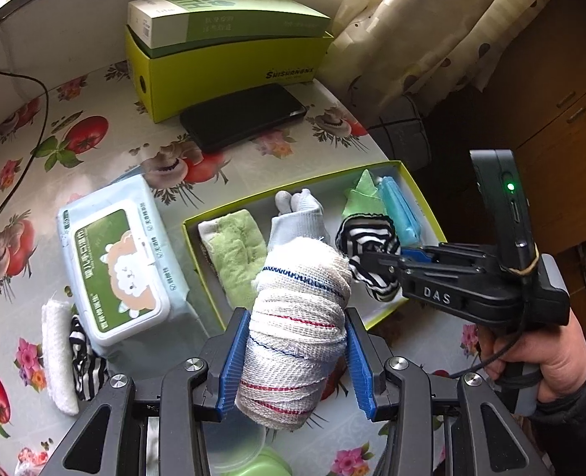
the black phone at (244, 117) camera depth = 30.1 centimeters
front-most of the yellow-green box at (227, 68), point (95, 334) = Point (95, 334)
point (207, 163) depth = 27.1 centimeters
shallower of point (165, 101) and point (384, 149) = Point (165, 101)
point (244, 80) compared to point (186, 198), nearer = Point (186, 198)
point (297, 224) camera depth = 21.3 centimeters
